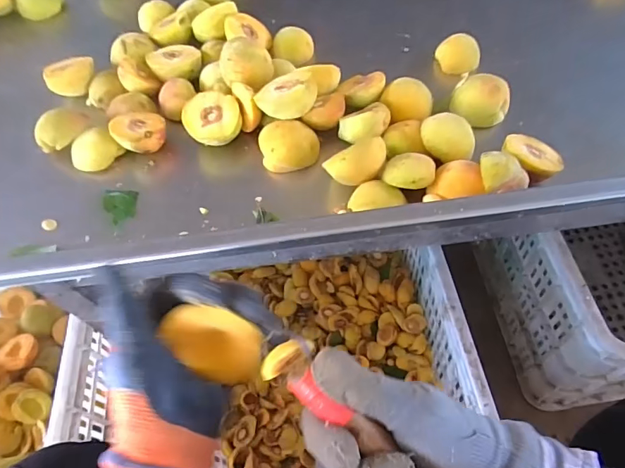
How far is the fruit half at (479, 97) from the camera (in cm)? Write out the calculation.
Edges: (449, 101), (510, 101)
Actual size ≈ 6.8 cm
Size in the image = 510 - 449 = 61 px
Focal length ≈ 440 px
Depth = focal length × actual size / size in the image = 440 × 6.8 / 61 = 49.0 cm
